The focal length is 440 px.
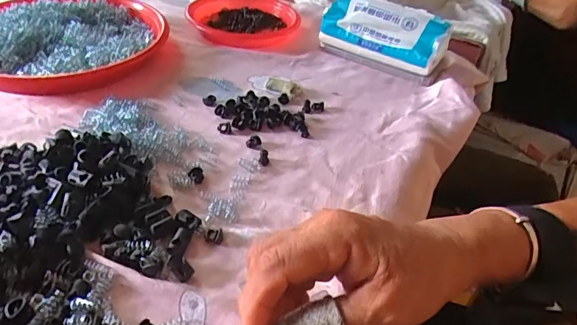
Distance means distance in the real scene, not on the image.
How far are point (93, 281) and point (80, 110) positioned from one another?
0.724ft

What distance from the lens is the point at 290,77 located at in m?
0.57

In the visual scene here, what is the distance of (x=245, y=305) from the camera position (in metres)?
0.22

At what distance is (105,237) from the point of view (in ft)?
1.04

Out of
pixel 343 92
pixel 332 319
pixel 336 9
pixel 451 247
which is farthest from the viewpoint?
pixel 336 9

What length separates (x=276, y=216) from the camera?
364 millimetres

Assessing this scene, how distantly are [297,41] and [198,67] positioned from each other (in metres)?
0.17

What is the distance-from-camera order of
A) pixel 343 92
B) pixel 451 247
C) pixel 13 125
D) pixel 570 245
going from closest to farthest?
pixel 451 247
pixel 570 245
pixel 13 125
pixel 343 92

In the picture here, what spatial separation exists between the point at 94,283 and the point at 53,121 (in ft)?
0.70

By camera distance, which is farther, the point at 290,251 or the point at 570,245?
the point at 570,245

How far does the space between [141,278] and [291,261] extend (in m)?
0.13

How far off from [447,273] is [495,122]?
0.89m

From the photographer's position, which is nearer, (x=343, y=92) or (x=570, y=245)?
(x=570, y=245)

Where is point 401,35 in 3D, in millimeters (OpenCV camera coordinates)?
(151, -171, 590)

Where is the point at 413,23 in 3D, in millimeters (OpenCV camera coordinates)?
(163, -182, 576)

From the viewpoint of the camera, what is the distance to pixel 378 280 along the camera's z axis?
227mm

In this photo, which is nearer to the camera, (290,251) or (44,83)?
(290,251)

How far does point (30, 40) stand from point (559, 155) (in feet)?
3.38

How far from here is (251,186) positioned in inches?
15.29

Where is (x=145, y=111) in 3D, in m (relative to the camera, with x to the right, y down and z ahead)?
(-0.150, -0.053, 0.457)

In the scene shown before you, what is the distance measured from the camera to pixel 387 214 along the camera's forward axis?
1.274 ft

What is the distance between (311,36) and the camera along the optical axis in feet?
2.24

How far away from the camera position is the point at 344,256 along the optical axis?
0.23 m
